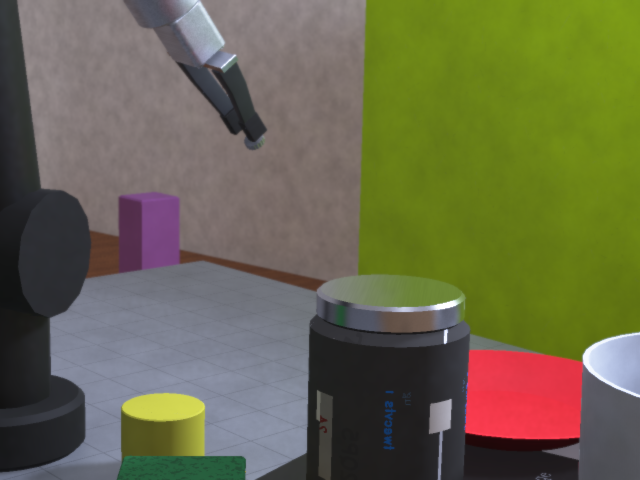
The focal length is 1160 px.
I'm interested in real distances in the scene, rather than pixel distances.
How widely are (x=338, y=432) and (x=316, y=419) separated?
19 mm

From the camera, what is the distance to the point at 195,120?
4.67 meters

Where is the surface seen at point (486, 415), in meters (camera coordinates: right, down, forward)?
(0.120, 0.126, 0.836)

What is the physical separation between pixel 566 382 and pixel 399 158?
63.5 cm

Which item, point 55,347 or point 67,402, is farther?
point 55,347

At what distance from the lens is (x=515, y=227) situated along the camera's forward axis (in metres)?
1.35

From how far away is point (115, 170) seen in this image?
5.04 meters

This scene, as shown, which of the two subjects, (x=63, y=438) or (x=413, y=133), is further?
(x=413, y=133)

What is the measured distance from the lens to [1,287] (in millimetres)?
705

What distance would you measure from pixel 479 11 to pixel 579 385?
61.0 centimetres

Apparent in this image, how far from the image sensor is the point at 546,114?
130.5cm

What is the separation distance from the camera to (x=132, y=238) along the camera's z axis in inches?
107.44

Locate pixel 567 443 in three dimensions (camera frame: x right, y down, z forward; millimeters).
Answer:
(164, 135, 770)

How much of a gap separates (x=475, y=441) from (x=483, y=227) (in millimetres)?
644

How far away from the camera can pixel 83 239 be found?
0.76 meters

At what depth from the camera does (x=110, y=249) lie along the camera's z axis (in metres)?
4.79
